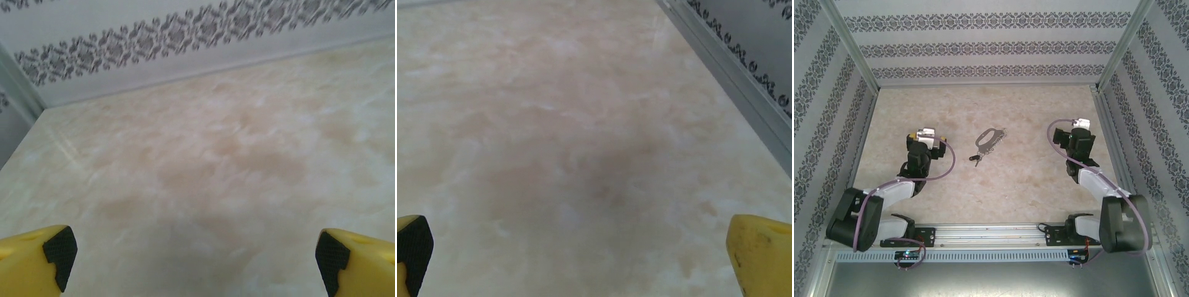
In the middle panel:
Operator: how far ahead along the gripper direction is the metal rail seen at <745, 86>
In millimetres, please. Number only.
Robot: 256
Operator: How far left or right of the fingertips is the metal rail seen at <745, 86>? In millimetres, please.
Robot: 194 to the right
